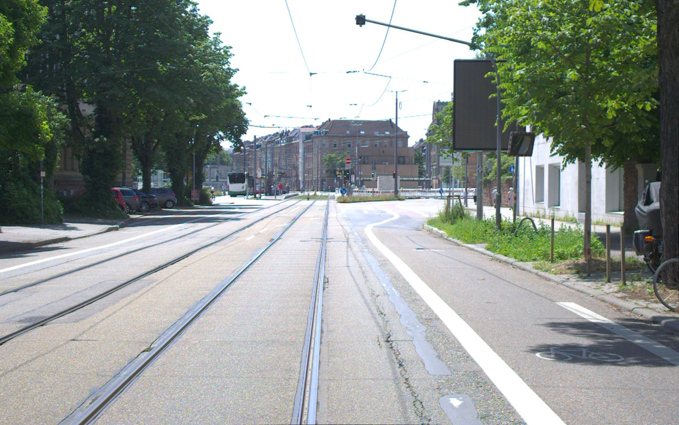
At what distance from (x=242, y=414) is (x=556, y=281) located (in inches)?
530

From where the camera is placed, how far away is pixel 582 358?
36.9 ft

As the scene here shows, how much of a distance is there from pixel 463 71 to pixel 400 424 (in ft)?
111

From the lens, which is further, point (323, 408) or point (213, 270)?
point (213, 270)

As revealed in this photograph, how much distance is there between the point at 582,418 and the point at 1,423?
3.90 meters

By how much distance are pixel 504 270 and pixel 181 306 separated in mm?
9376

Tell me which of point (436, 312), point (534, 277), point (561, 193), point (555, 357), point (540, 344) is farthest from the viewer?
point (561, 193)

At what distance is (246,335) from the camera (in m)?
12.7

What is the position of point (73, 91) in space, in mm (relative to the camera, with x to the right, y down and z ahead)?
(-12451, -5457, 57243)

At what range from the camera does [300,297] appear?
1718 cm

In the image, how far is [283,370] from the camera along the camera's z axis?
10.3 metres

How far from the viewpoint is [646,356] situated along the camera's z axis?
11407mm

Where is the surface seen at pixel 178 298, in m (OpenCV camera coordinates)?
(-2.22, 1.24, 16.89)

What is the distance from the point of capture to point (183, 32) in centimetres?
6077

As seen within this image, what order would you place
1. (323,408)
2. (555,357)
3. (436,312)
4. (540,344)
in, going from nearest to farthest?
(323,408) < (555,357) < (540,344) < (436,312)

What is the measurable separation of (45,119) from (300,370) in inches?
1050

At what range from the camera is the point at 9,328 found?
1317cm

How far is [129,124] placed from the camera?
60288 millimetres

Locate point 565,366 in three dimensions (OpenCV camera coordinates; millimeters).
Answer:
(2040, 1402, 10820)

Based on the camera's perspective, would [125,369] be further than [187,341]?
No

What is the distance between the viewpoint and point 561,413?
862 cm

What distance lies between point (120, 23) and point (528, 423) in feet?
169

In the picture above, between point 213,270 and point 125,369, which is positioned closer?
point 125,369
